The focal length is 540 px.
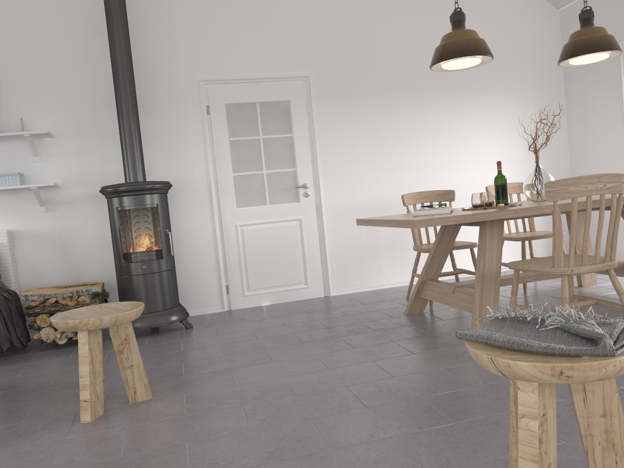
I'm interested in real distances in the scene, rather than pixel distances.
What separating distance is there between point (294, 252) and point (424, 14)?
264cm

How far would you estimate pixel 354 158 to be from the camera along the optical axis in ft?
16.9

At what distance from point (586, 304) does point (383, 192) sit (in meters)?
2.57

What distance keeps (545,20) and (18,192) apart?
5303 mm

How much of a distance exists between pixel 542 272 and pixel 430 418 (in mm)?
1055

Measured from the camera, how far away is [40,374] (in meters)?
3.36

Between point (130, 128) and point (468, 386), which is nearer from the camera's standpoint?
point (468, 386)

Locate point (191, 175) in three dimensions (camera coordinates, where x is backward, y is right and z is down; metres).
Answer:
(-4.77, -1.07, -0.52)

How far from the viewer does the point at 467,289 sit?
3440mm

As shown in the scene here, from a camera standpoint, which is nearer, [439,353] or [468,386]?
[468,386]

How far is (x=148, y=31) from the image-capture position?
4646mm

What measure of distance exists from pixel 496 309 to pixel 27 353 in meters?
3.31

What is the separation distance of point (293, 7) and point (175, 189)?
1.98 metres

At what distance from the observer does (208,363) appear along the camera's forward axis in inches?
128

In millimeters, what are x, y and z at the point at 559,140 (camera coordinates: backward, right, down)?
(-5679, 2603, -983)

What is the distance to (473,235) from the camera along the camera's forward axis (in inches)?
215

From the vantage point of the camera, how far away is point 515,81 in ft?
18.1

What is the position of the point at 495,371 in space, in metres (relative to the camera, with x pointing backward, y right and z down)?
(-1.35, 0.46, 0.34)

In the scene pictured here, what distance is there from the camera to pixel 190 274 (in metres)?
4.80

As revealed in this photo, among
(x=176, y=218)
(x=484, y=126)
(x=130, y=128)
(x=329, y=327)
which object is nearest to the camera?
(x=329, y=327)

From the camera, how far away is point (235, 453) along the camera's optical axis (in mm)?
2008

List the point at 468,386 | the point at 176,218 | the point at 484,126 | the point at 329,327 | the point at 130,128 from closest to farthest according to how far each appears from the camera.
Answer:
the point at 468,386 → the point at 329,327 → the point at 130,128 → the point at 176,218 → the point at 484,126

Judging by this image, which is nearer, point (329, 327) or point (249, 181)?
point (329, 327)
